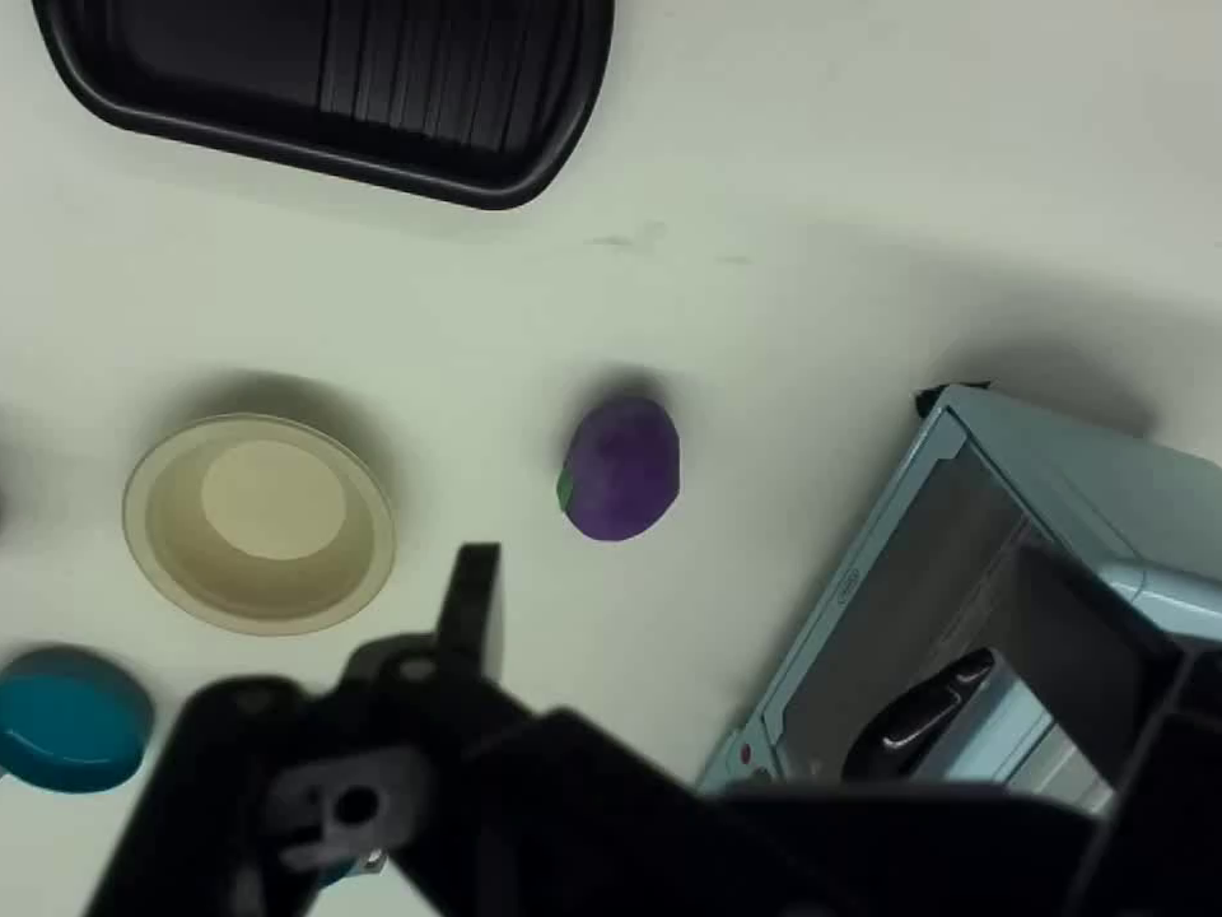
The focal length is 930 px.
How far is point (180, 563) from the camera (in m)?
0.571
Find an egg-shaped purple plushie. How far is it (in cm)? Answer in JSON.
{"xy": [621, 466], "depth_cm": 51.3}
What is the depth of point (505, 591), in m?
0.627
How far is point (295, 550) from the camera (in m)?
0.598
